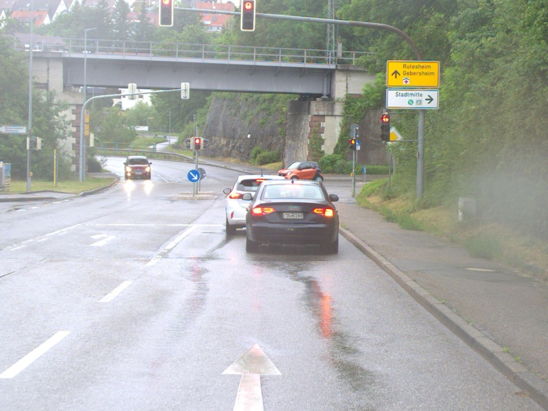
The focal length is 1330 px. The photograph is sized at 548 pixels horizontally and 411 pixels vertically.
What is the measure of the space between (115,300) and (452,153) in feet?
79.4

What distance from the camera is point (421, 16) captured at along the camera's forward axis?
55.6 m

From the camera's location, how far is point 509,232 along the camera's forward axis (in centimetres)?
2770

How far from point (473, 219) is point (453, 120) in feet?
44.0

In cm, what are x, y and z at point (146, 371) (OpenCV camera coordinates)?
(-101, 130, 1046)

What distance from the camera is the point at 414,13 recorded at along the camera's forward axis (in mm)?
56153

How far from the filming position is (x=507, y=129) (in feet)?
97.8

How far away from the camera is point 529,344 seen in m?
11.7

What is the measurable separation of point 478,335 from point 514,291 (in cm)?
475

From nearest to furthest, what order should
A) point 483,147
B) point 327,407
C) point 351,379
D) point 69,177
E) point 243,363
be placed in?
1. point 327,407
2. point 351,379
3. point 243,363
4. point 483,147
5. point 69,177

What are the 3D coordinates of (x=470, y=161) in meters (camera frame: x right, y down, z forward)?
(5.38, -1.19, 36.31)

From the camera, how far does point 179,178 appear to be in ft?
197

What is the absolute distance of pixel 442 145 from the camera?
43.5m

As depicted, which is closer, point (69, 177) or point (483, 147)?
point (483, 147)

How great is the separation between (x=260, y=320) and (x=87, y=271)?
22.0ft

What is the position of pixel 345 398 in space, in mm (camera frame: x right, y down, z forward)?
(498, 1338, 9256)

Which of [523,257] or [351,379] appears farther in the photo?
[523,257]

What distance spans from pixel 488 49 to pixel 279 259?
10504mm

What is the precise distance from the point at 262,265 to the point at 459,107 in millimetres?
21751

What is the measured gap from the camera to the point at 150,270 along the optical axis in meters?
20.6

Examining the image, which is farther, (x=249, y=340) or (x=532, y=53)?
(x=532, y=53)

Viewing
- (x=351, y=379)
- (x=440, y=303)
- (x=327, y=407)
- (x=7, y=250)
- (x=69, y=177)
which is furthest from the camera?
(x=69, y=177)

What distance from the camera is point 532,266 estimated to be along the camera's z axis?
21.5 m
